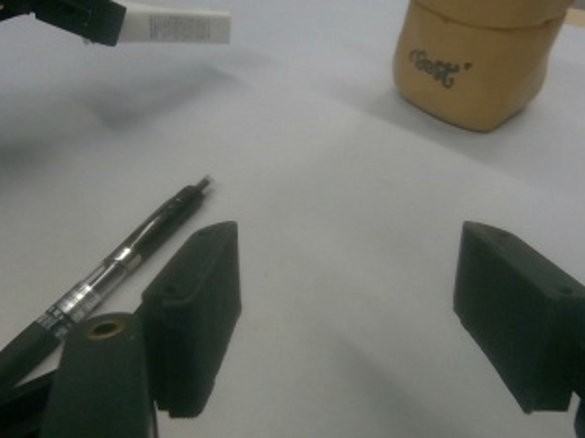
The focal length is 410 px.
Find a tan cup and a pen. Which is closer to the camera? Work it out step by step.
Tan cup: at (474, 47), depth ≈ 19.6 cm
Pen: at (41, 336), depth ≈ 14.7 cm
Comparison: 14.7 < 19.6
Answer: pen
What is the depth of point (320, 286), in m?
0.166
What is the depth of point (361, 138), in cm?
23.2
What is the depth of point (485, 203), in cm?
19.2
